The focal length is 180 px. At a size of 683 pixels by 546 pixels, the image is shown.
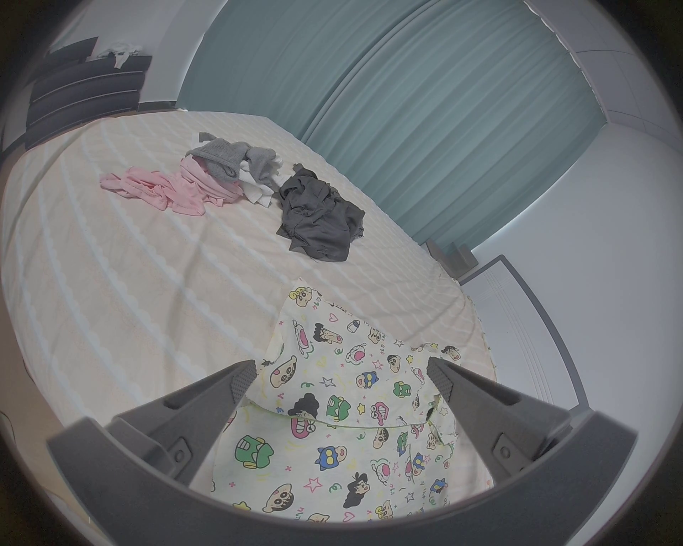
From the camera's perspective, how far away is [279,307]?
323 millimetres

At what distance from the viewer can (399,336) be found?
49.2cm

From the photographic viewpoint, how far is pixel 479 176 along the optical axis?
1.136 metres

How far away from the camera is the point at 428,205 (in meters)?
1.389

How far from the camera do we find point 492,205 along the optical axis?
49.63 inches

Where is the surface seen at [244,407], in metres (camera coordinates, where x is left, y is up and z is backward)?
(0.125, -0.174, -0.189)

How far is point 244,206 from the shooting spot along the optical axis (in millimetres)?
415

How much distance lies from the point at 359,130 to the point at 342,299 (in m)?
1.342

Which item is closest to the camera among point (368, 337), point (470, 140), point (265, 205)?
point (368, 337)

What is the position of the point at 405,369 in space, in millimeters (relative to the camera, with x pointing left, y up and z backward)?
(-157, -234, -407)

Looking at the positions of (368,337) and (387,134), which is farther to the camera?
(387,134)

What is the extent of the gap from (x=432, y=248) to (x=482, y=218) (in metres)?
0.553

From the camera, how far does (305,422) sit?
0.222m

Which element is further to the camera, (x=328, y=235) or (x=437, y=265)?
(x=437, y=265)

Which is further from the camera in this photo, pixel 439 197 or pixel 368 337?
pixel 439 197

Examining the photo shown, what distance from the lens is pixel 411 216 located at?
1479mm

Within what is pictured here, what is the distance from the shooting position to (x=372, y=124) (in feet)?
3.632

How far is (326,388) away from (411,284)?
613mm

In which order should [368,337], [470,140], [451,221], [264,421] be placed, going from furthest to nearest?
[451,221] → [470,140] → [368,337] → [264,421]

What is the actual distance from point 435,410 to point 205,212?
690 millimetres

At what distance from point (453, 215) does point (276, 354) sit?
1703mm

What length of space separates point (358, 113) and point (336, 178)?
65.1 cm

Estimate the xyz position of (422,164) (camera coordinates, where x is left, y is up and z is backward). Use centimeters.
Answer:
(-61.4, 82.7, -120.6)
